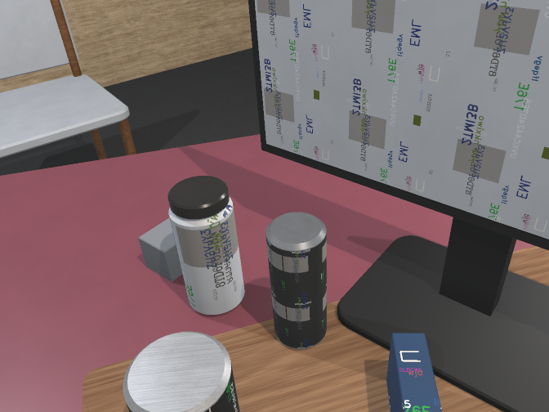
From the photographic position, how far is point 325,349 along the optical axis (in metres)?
0.477

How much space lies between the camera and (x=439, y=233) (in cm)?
61.1

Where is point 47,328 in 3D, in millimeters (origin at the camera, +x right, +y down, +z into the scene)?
(-240, 129, 526)

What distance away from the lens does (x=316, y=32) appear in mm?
442

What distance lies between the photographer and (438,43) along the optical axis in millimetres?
374

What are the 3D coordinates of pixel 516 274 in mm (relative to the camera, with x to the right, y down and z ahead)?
(269, 76, 528)

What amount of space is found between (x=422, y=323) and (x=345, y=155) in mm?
185

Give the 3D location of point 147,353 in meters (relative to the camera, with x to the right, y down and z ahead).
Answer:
(-0.091, 0.105, 0.351)

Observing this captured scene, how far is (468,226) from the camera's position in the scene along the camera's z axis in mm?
448

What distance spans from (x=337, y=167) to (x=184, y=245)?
0.175 metres

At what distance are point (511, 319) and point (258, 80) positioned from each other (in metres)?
0.357

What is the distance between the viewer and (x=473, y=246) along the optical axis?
0.455m

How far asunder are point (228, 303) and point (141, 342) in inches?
3.72

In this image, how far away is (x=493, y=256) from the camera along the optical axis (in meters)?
0.446

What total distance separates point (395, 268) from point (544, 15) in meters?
0.308

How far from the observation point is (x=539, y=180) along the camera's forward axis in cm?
37.3

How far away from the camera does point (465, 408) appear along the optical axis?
0.415 metres
